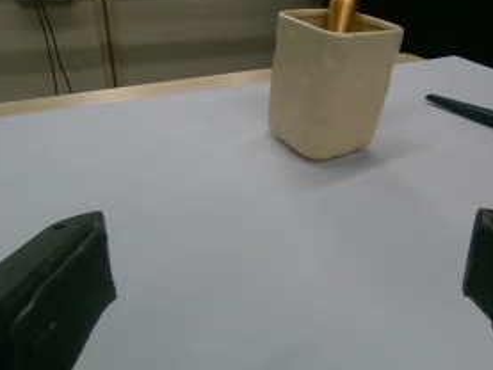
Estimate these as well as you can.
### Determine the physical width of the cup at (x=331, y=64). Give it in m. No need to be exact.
0.10 m

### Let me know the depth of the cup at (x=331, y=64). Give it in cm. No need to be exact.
28 cm

